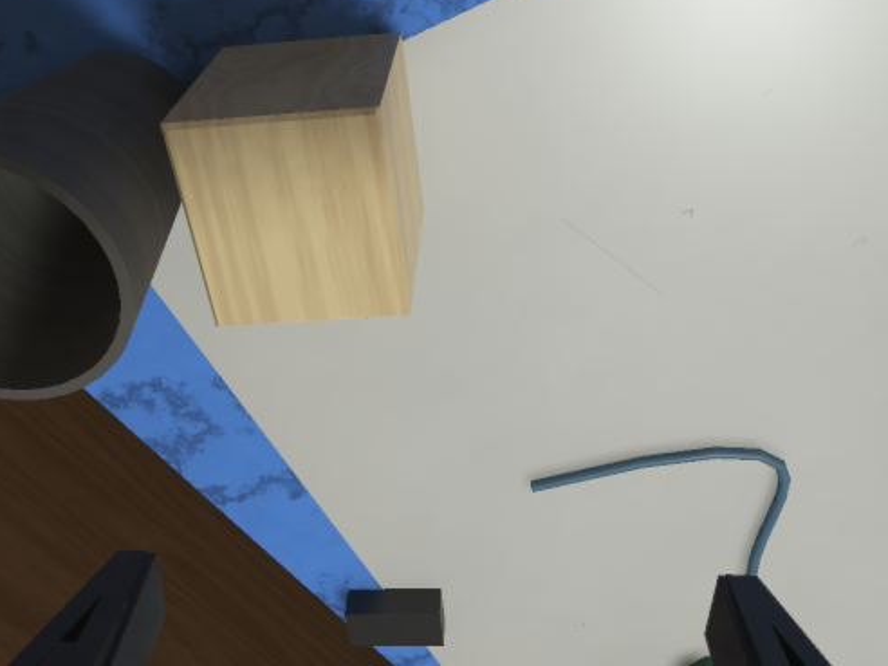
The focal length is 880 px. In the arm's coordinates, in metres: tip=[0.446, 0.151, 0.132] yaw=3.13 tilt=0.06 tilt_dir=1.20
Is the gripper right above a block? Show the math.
Block: at (302, 179)
Going straight down, the gripper lands at: (465, 108)
Offset right in the picture ~ -0.037 m
Offset up in the picture ~ 0.004 m
Picture right, in the arm's axes = (cos(yaw), sin(yaw)) = (cos(3.13), sin(3.13)) = (-1.000, 0.012)
Picture up, in the arm's axes = (-sin(yaw), cos(yaw)) = (-0.012, -1.000)
Move = offset right * picture right + offset up * picture up = -0.037 * (-1.000, 0.012) + 0.004 * (-0.012, -1.000) = (0.037, -0.004) m
Target = tip + move = (0.446, 0.151) + (0.037, -0.004) = (0.483, 0.147) m
Distance to move = sqrt(0.037**2 + (-0.004)**2) = 0.037 m
Lined up (within 0.02 m)? 0.037 >= 0.02, so no
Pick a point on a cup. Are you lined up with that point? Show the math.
Cup: at (8, 246)
Going straight down, the gripper lands at: (465, 108)
Offset right in the picture ~ -0.120 m
Offset up in the picture ~ -0.026 m
Picture right, in the arm's axes = (cos(yaw), sin(yaw)) = (cos(3.13), sin(3.13)) = (-1.000, 0.012)
Picture up, in the arm's axes = (-sin(yaw), cos(yaw)) = (-0.012, -1.000)
Move = offset right * picture right + offset up * picture up = -0.120 * (-1.000, 0.012) + (-0.026) * (-0.012, -1.000) = (0.120, 0.025) m
Target = tip + move = (0.446, 0.151) + (0.120, 0.025) = (0.566, 0.176) m
Distance to move = sqrt(0.120**2 + 0.025**2) = 0.123 m
Lined up (within 0.02 m)? 0.123 >= 0.02, so no
